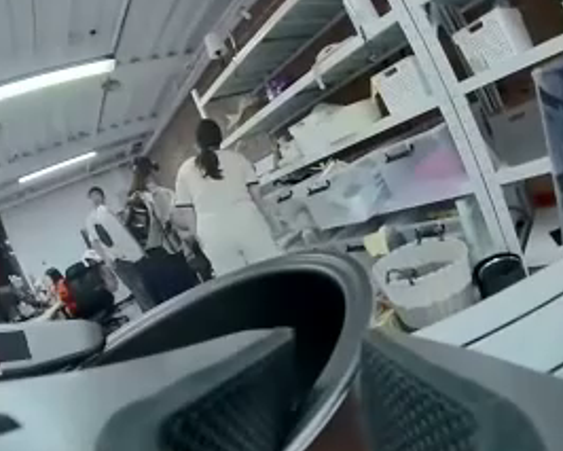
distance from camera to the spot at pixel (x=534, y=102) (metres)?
0.911 m
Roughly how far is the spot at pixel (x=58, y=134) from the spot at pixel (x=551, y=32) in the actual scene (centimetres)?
535.0 cm
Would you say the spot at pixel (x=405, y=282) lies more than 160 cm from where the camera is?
nope
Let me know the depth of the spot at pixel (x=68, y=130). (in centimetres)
401.4 cm
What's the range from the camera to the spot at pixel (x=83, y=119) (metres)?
3.922 m
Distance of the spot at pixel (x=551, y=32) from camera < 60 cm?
nope
